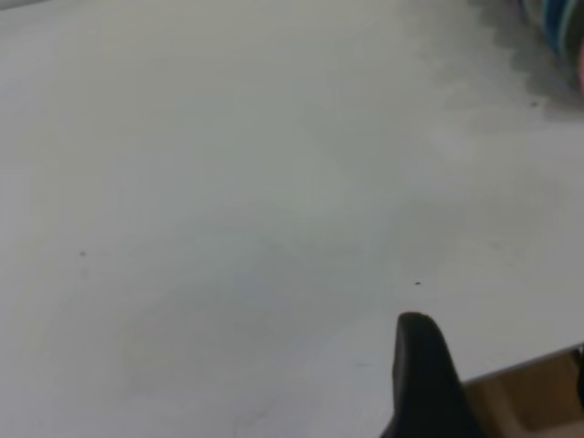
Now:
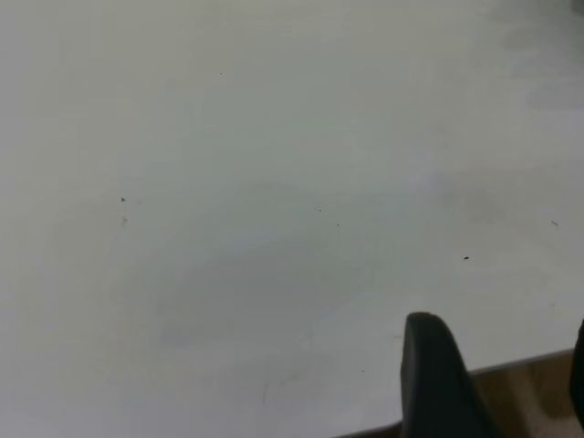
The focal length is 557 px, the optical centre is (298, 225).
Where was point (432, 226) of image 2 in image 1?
[376, 257]
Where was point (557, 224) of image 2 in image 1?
[490, 248]
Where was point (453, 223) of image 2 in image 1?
[396, 253]
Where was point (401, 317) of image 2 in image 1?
[351, 346]
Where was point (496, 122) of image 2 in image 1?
[429, 156]
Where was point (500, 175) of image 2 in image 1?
[436, 205]
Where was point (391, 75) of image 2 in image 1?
[330, 117]
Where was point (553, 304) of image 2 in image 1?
[492, 323]
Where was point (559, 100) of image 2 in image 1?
[486, 132]
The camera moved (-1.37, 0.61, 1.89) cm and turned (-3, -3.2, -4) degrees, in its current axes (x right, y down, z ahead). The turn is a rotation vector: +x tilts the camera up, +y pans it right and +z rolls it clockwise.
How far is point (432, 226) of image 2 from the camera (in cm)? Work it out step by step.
In image 1: (376, 257)
Lens distortion: small
With the camera's turn undone = (376, 257) rotated by (3, 3.2, 4) degrees = (406, 234)
Parallax in x = 406 - 432 = -26 px
Pixels from centre = 406 - 298 = 108 px
Depth = (focal length * move right - pixels from centre * move ahead) / parallax = (557 * (-1.37) - 108 * 1.89) / (-26) = (-763.09 - 204.12) / (-26) = -967.21 / (-26) = 37.2 cm
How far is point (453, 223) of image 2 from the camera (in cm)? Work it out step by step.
In image 1: (396, 253)
Lens distortion: small
With the camera's turn undone = (396, 253) rotated by (3, 3.2, 4) degrees = (427, 232)
Parallax in x = 427 - 453 = -26 px
Pixels from centre = 427 - 298 = 129 px
Depth = (focal length * move right - pixels from centre * move ahead) / parallax = (557 * (-1.37) - 129 * 1.89) / (-26) = (-763.09 - 243.81) / (-26) = -1006.9 / (-26) = 38.7 cm
